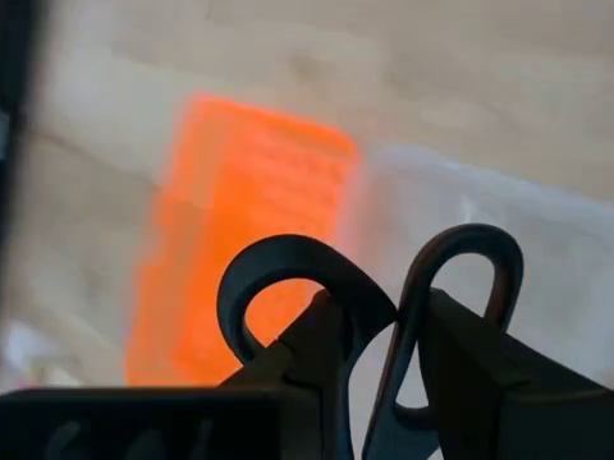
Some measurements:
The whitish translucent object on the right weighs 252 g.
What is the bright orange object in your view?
It's a blurry, flat, roughly rectangular object that looks like a tray or lid.
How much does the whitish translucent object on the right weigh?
It weighs 252 g.
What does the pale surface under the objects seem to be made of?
Wood
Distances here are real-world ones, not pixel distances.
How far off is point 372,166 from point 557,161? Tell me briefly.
Point 557,161 and point 372,166 sit about 3.7 inches from each other.
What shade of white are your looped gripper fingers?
Black
